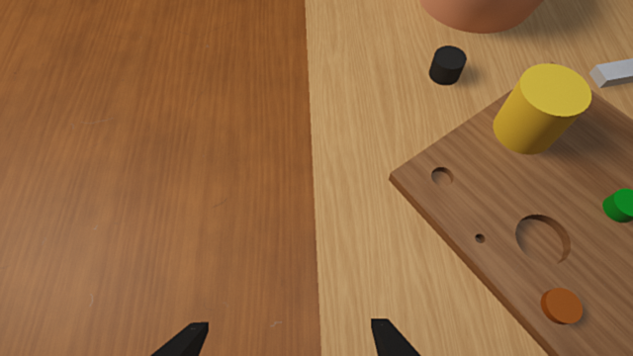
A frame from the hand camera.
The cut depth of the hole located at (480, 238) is 0.8 centimetres.
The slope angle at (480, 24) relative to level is 76 degrees.
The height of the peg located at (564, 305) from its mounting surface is 0.7 centimetres.
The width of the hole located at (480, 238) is 0.7 centimetres.
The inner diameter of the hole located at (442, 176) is 1.6 centimetres.
